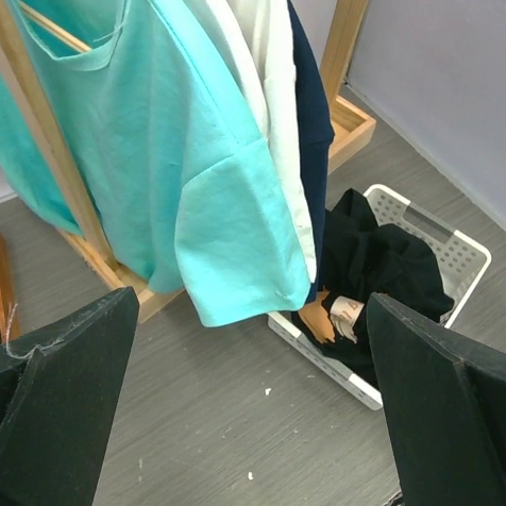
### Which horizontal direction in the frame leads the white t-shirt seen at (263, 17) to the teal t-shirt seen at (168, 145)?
left

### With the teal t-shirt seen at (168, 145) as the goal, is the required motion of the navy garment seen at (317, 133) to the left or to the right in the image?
left

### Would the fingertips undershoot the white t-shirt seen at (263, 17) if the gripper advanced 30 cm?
nope

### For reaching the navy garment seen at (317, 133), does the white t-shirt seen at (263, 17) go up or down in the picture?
down

